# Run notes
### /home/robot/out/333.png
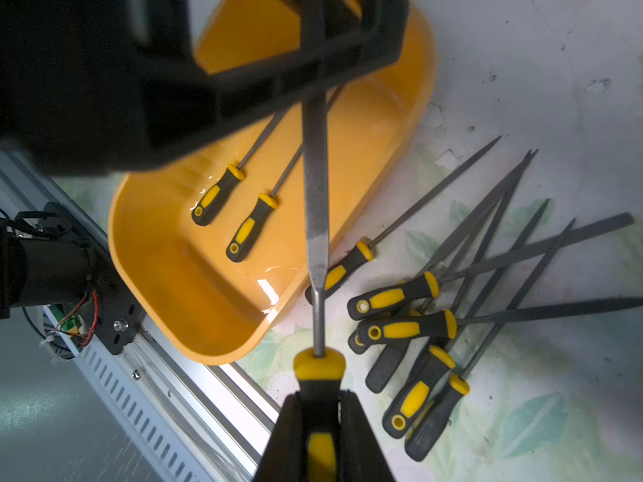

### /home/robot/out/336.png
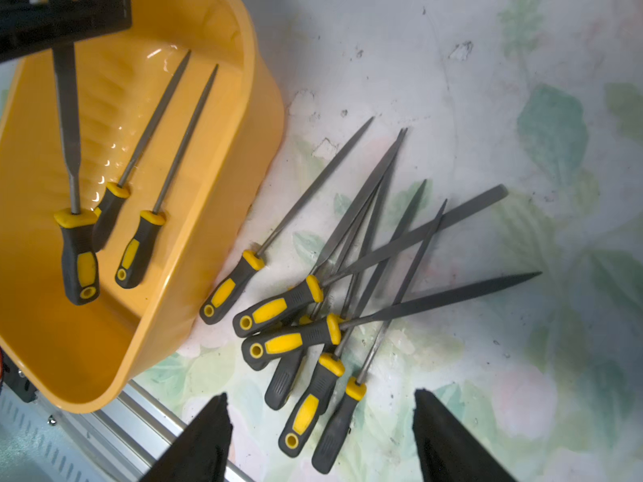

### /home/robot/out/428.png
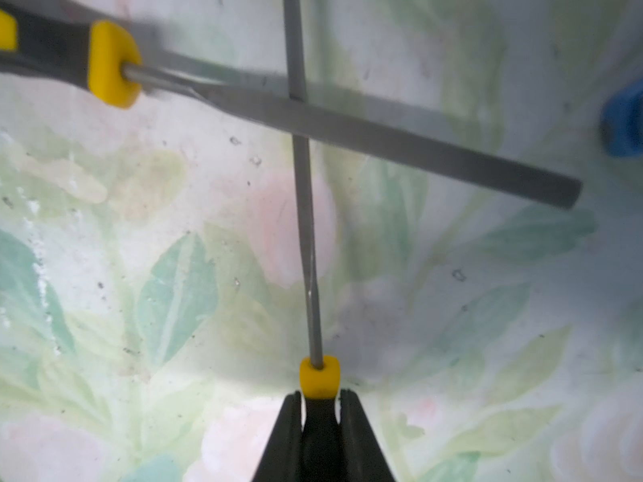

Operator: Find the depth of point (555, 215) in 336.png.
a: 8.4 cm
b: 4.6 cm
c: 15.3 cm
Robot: c
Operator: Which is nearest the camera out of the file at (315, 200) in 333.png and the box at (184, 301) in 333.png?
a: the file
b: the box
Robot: a
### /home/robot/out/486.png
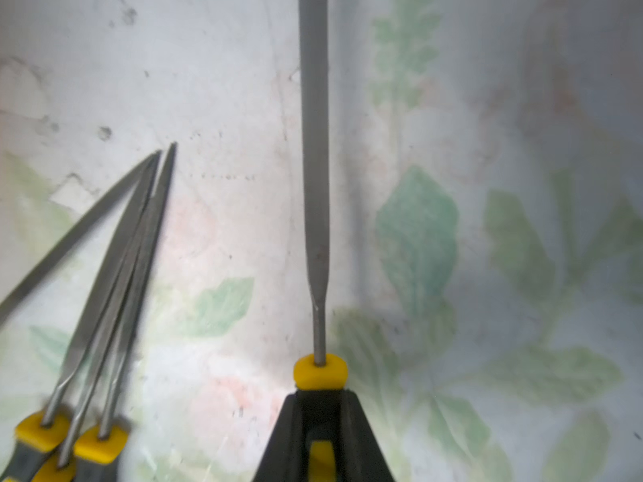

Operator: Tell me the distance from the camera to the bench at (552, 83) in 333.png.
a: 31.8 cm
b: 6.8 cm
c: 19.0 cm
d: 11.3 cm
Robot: c
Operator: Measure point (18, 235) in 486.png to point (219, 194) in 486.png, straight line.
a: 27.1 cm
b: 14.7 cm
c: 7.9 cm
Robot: c
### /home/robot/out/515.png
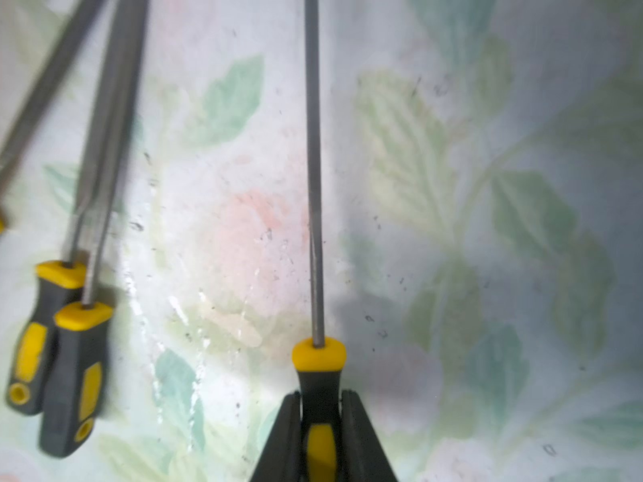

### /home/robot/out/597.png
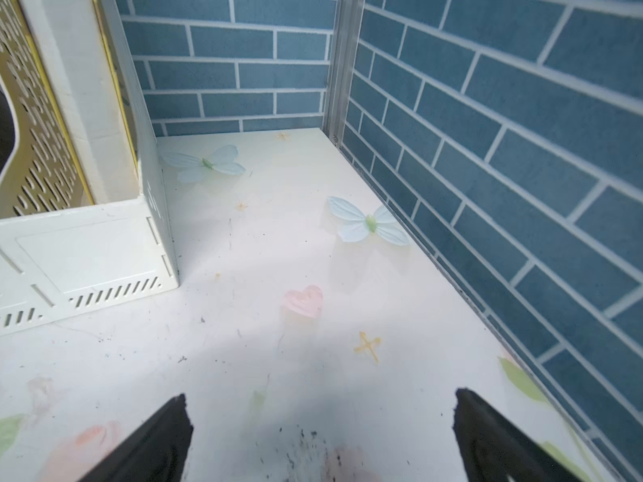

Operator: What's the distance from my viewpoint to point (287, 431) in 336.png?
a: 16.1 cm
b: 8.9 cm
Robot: a
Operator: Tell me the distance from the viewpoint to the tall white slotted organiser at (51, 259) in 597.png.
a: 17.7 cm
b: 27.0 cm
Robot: a
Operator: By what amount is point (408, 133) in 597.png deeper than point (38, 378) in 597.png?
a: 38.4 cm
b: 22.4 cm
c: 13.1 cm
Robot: b
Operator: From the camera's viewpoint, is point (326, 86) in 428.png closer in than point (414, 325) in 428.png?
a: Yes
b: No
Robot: a
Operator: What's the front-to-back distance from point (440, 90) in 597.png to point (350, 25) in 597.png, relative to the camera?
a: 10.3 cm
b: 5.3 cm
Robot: a
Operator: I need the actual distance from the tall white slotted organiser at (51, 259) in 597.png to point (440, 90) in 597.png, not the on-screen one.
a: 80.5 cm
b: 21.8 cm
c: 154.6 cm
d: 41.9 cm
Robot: d
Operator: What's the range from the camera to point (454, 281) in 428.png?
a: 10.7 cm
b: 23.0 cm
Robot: a
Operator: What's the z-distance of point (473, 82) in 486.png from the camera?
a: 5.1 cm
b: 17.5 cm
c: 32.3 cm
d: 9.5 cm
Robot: d
